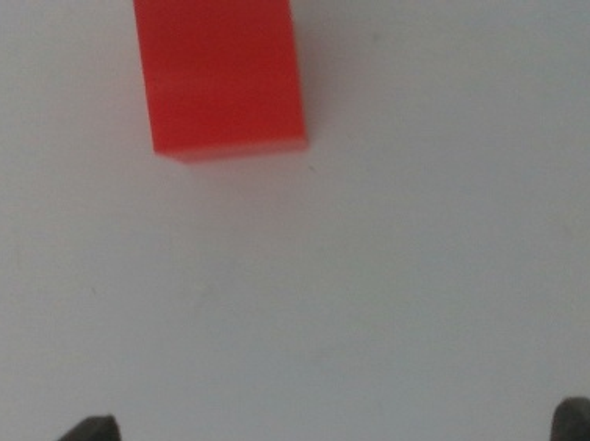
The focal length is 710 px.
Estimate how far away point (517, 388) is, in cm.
28.7
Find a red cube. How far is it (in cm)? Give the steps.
Position in the image: (218, 47)
Opposite edges: (146, 82), (296, 65)
Size in the image = sqrt((296 - 146)^2 + (82 - 65)^2) = 151 px
True size: about 4.9 cm
Depth = focal length * true size / size in the image = 710 * 4.9 / 151 = 23.0 cm
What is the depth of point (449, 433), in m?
0.289
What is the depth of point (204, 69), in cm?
22.9
